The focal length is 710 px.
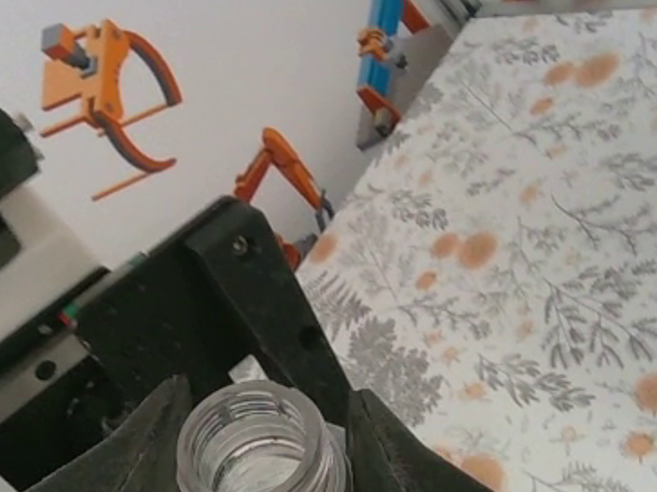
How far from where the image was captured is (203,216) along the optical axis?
201 millimetres

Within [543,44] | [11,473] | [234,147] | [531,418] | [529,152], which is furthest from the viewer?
[234,147]

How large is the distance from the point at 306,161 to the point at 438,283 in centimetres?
29.1

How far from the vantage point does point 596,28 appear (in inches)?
28.61

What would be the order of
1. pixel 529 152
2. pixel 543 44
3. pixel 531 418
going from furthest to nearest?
pixel 543 44, pixel 529 152, pixel 531 418

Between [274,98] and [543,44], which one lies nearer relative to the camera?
[543,44]

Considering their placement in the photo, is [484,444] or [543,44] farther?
[543,44]

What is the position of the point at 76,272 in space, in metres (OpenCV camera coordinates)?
(-0.071, 0.007, 0.196)

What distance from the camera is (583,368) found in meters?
0.522

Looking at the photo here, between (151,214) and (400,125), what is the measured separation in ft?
1.018

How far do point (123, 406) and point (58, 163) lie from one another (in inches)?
22.58

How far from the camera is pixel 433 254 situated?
2.287 ft

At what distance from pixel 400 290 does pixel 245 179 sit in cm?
25.8

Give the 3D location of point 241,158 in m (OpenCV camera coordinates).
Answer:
(-0.103, -0.102, 0.842)

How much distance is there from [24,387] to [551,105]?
0.619 metres

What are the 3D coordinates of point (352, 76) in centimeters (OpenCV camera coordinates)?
(2.7, -20.6, 90.0)

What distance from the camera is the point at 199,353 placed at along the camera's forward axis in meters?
0.210

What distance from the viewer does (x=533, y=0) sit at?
85.0 cm

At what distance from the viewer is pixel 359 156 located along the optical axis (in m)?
0.932

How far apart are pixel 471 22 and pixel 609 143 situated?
0.321 meters

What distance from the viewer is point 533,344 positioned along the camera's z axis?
1.842 ft

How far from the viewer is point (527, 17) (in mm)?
814
